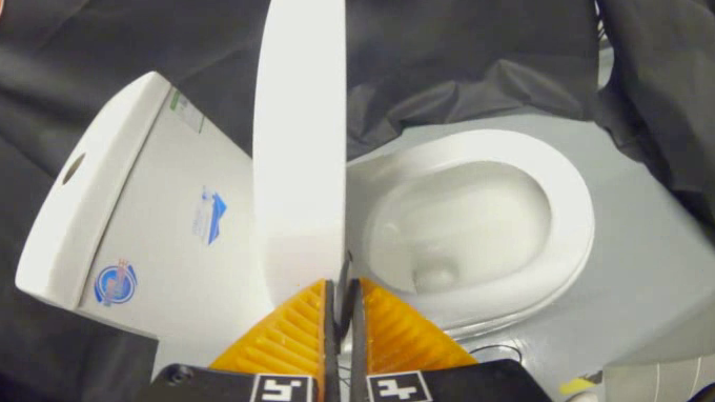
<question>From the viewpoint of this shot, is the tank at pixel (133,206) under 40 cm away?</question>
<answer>Yes.</answer>
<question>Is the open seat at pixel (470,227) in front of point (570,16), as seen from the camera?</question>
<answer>Yes.</answer>
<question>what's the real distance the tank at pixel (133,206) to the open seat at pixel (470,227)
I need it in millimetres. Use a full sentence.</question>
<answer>The Euclidean distance from the tank at pixel (133,206) to the open seat at pixel (470,227) measures 540 mm.</answer>
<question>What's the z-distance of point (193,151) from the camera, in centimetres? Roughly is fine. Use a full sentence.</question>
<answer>Relative to the camera, point (193,151) sits at a depth of 44 cm.</answer>
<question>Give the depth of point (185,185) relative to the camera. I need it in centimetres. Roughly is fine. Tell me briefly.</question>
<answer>Measured from the camera, point (185,185) is 40 cm away.</answer>
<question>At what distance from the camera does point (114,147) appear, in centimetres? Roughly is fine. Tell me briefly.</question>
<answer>Measured from the camera, point (114,147) is 29 cm away.</answer>
